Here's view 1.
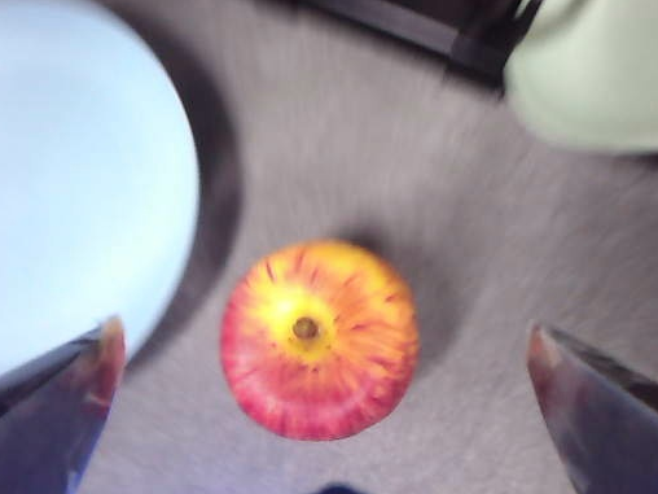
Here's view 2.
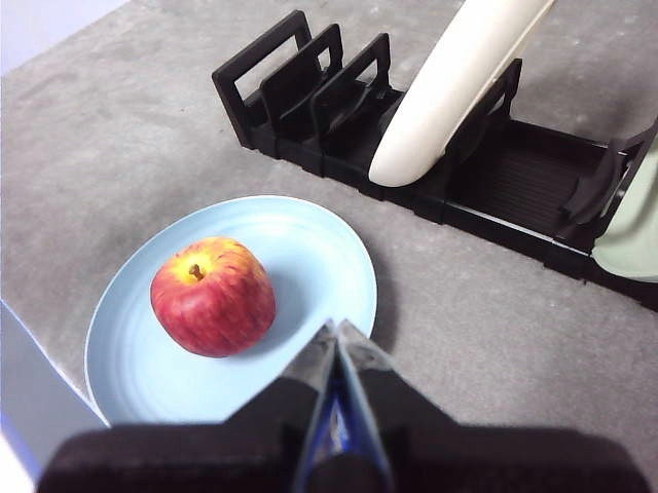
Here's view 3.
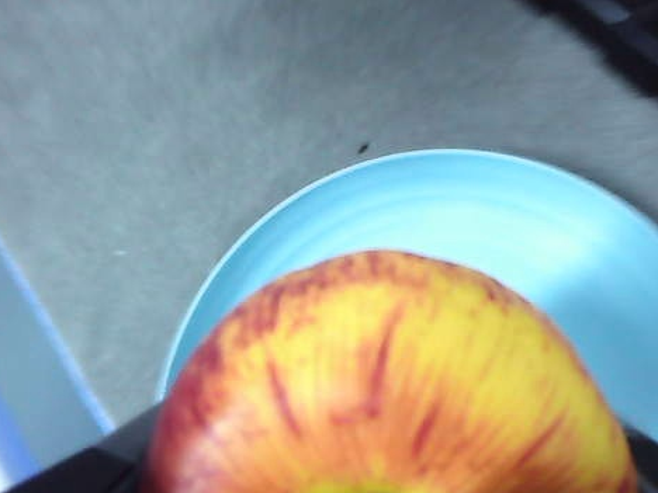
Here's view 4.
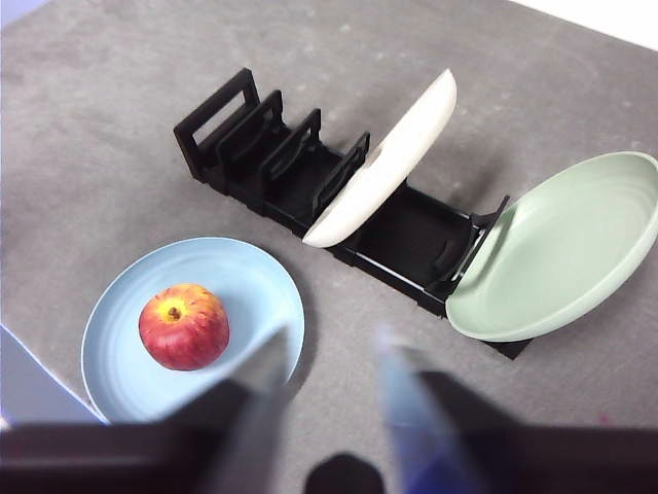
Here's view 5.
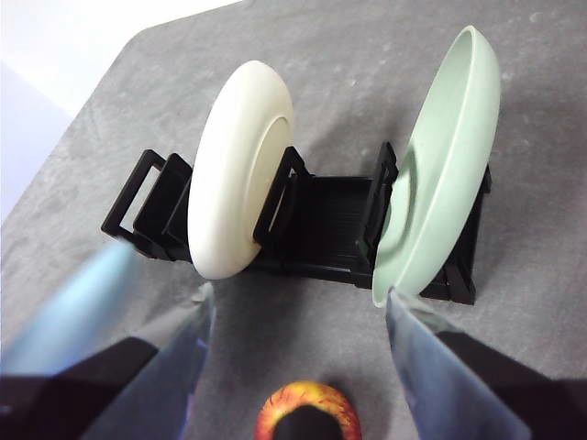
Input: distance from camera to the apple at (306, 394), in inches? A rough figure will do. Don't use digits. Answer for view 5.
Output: eleven inches
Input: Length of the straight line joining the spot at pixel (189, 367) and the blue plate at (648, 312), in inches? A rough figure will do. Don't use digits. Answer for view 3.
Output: seven inches
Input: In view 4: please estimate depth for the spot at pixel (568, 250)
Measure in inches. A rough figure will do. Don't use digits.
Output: fifteen inches
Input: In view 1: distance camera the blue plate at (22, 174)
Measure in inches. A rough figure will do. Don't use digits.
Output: eleven inches
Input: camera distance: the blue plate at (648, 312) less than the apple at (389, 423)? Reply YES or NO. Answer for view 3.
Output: NO
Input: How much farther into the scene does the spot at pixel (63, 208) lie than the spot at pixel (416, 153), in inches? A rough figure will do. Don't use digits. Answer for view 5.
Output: thirteen inches
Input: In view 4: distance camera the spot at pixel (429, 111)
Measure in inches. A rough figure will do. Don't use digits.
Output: thirteen inches
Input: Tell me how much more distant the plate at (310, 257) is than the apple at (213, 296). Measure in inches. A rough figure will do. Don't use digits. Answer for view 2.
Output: three inches
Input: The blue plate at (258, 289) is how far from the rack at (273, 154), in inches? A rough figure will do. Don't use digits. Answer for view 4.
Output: five inches
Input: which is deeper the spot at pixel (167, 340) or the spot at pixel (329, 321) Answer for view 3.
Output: the spot at pixel (167, 340)
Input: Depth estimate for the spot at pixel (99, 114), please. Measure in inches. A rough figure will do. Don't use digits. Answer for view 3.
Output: twelve inches
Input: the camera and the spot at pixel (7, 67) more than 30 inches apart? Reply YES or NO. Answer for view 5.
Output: YES
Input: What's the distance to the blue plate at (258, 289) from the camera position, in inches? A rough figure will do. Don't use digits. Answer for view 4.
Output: eighteen inches
